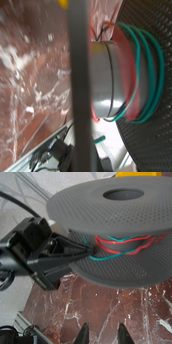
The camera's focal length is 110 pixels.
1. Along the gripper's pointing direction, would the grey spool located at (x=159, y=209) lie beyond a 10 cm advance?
No
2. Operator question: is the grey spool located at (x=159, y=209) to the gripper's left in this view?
No
